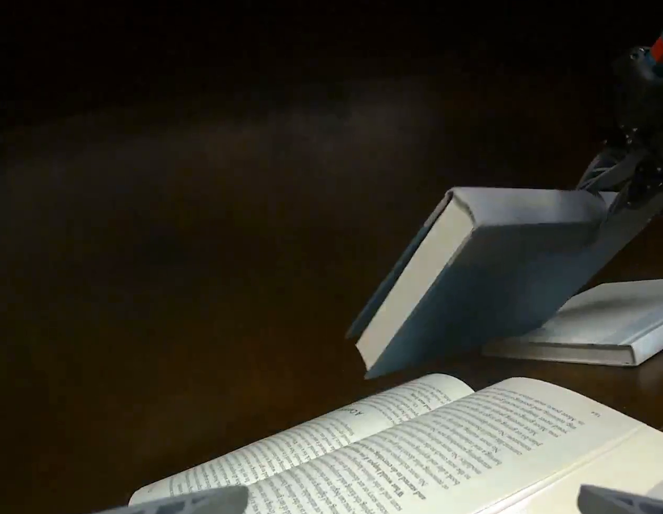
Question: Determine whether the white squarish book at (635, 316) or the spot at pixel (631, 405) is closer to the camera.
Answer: The spot at pixel (631, 405) is nearer the lens.

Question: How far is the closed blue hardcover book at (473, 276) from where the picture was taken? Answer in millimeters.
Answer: I'd estimate 349mm.

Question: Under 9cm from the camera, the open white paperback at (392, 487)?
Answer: No.

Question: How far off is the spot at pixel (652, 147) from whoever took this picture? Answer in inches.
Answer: Depth: 11.9in.

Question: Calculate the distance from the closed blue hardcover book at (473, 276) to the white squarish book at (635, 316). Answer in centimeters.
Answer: 20.9cm or so.

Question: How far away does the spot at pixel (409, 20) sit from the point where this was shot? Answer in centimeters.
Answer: About 57.1cm.

